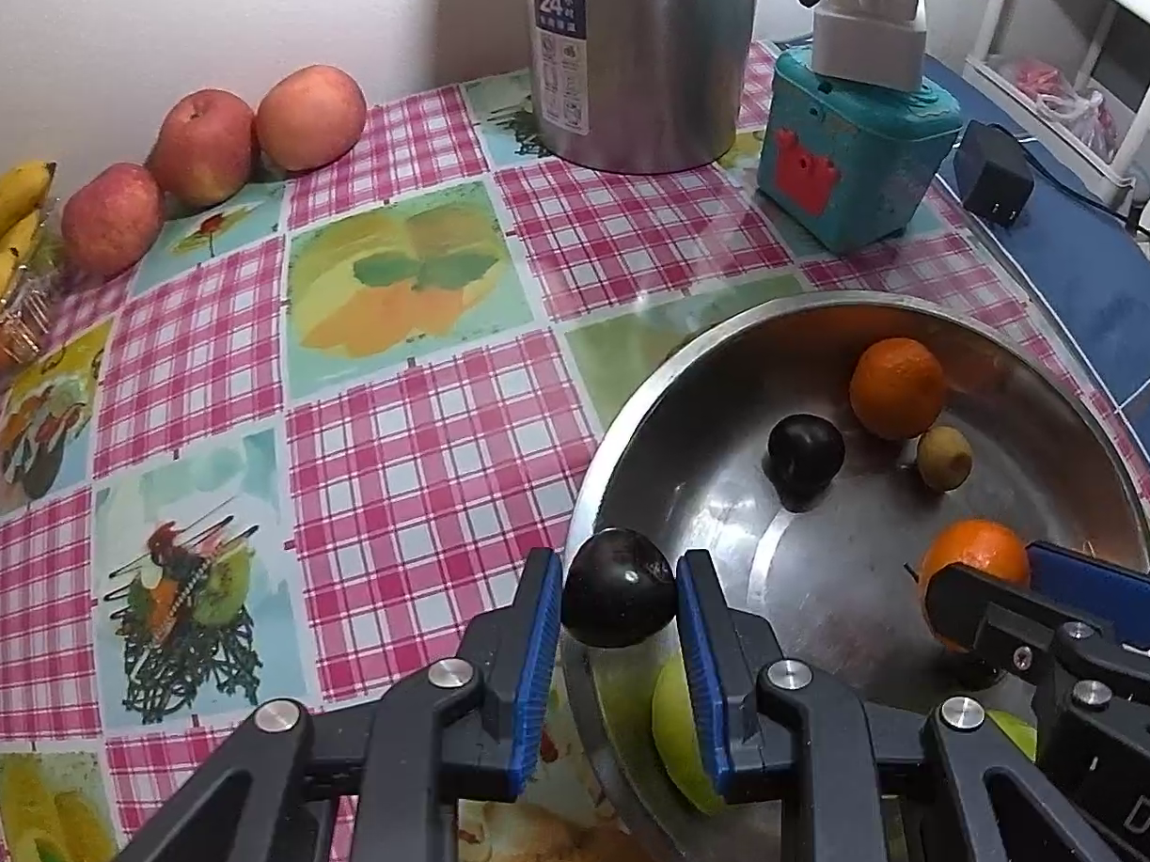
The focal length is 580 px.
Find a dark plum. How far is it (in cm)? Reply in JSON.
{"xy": [619, 589], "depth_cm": 11.8}
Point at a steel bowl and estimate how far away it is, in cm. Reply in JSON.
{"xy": [1098, 503], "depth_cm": 17.8}
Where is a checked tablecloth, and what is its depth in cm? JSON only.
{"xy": [378, 463], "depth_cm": 21.1}
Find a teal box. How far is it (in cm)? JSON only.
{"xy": [860, 143], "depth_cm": 21.3}
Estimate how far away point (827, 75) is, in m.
0.205
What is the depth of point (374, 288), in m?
0.256
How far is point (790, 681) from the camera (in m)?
0.077
